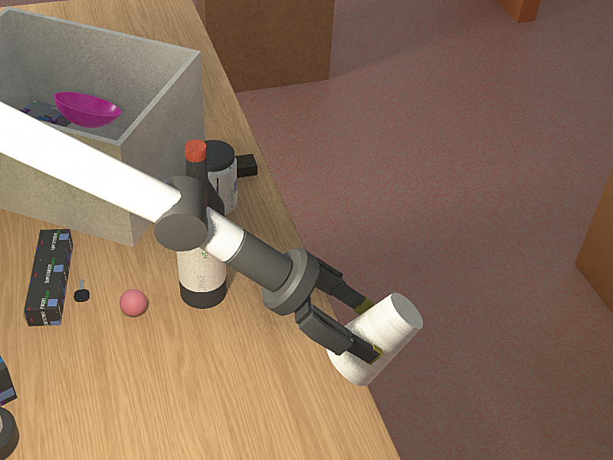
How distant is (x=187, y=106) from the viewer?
146.6 cm

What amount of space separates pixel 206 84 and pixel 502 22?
7.796 ft

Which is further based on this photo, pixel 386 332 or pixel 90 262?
pixel 90 262

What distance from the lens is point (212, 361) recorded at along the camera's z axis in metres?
1.234

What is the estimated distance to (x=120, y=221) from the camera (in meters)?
1.369

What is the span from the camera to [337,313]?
243.2 cm

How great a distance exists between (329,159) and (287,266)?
205.0 centimetres

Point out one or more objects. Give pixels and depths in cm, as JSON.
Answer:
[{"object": "box", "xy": [49, 278], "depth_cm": 128.6}, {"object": "key", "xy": [81, 293], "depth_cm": 131.6}]

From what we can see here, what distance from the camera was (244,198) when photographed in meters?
1.508

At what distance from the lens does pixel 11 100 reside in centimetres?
161.3

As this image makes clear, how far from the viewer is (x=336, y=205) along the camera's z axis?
109.62 inches

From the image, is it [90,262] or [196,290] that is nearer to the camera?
[196,290]

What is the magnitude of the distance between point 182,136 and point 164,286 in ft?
0.983

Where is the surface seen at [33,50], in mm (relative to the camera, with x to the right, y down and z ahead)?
(-531, -350, 1579)

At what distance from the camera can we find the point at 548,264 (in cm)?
262.7

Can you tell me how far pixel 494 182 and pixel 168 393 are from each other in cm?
197.8

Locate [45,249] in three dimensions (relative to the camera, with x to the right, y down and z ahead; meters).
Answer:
(-0.428, 0.032, 1.332)

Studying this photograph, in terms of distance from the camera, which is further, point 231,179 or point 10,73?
point 10,73
